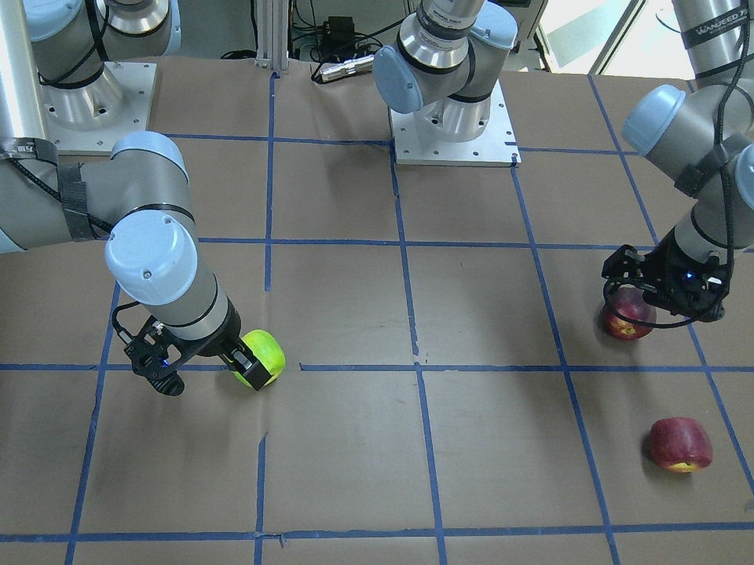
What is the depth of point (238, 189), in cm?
102.9
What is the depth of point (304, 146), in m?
1.090
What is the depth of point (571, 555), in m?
0.743
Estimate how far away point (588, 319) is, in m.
0.920
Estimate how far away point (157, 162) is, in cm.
55.6
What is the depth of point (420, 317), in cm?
90.9
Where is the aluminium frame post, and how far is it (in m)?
(271, 23), 1.099 m
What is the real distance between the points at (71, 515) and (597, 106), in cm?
126.2
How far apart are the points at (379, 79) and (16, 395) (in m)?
0.770
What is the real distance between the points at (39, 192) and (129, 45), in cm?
53.6
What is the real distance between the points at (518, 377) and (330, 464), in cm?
33.1
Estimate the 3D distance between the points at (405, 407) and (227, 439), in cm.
27.0
